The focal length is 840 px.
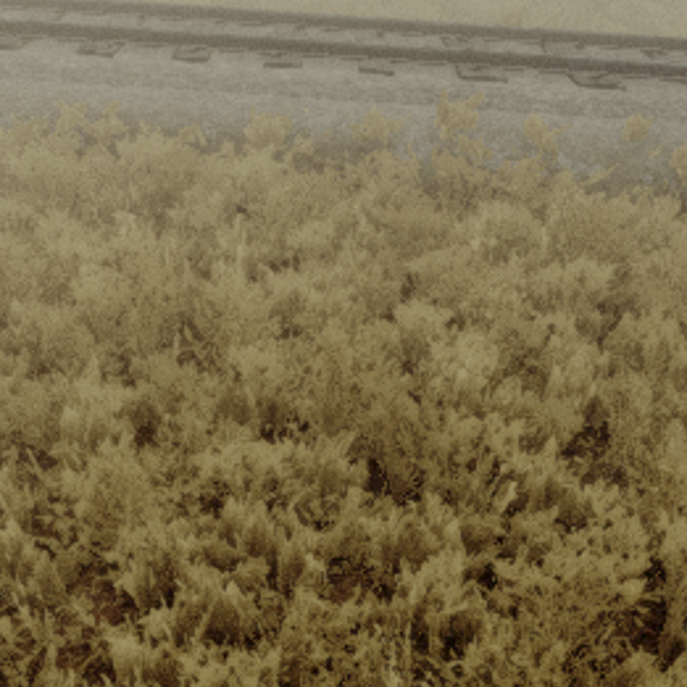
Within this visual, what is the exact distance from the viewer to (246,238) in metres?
7.25

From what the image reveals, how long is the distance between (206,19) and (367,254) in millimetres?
6526

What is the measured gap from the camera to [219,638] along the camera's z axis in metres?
3.80

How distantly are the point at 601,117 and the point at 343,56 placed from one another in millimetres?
3062

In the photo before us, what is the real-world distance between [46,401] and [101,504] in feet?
3.35

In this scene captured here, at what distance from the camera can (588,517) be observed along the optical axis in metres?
4.70

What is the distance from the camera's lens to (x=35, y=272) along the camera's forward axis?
6.42 meters

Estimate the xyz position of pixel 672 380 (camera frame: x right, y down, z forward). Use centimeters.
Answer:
(226, 29, 596)

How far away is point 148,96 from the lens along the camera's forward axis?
30.9 feet

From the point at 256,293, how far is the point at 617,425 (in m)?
2.54

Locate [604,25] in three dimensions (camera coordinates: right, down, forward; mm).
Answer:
(4003, -4818, 14119)

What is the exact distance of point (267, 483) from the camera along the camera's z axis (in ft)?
14.6

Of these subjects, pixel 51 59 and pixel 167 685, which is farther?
pixel 51 59

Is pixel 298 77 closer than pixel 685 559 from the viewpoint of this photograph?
No

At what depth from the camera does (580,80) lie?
10466 millimetres

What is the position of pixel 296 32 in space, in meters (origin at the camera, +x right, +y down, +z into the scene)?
(-0.65, -3.94, 11.62)

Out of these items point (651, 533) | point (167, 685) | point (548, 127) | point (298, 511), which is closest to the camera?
point (167, 685)

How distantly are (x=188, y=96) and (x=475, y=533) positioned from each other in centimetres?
680

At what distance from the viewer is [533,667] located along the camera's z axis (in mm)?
3294

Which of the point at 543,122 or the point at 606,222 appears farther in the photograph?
the point at 543,122

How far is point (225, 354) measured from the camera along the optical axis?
17.6 feet

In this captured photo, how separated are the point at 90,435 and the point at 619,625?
2.97 meters

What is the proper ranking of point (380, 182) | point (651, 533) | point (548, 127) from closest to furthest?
point (651, 533), point (380, 182), point (548, 127)
